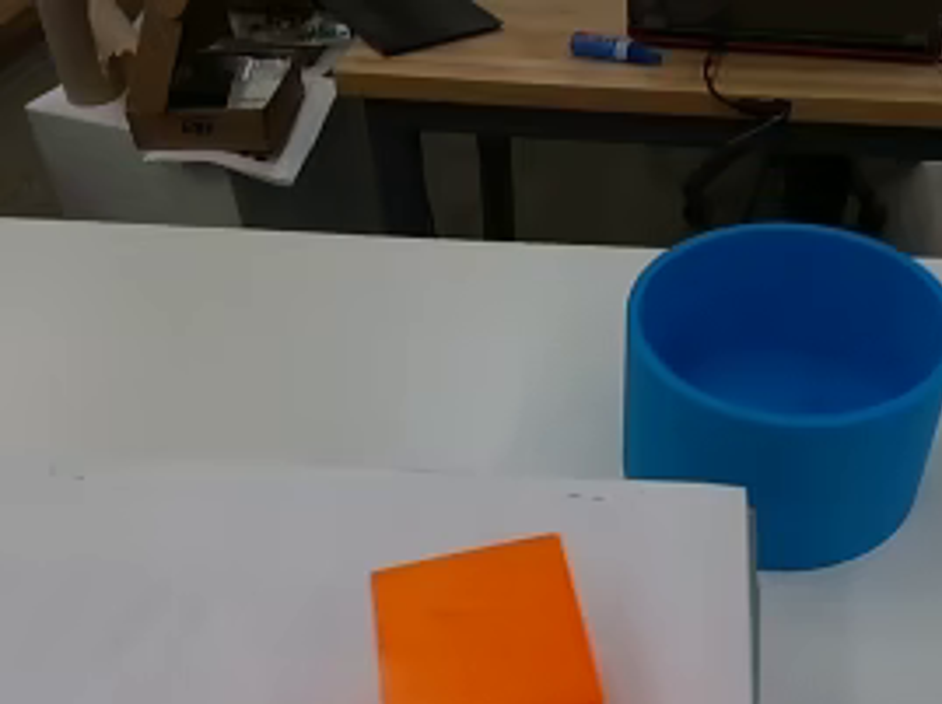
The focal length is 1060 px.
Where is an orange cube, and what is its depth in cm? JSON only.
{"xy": [492, 684], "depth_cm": 24.7}
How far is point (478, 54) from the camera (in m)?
1.264
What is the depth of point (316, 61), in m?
1.670
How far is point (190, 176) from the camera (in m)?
1.574
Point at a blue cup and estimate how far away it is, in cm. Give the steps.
Position in the image: (800, 376)
Endpoints: (793, 225), (793, 569)
Size in the image = 569 - 225 = 344 px
Actual size ≈ 19.1 cm
Distance = focal length × actual size / size in the image = 1060 × 19.1 / 344 = 58.9 cm
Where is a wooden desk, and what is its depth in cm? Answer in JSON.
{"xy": [527, 75], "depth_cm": 122.0}
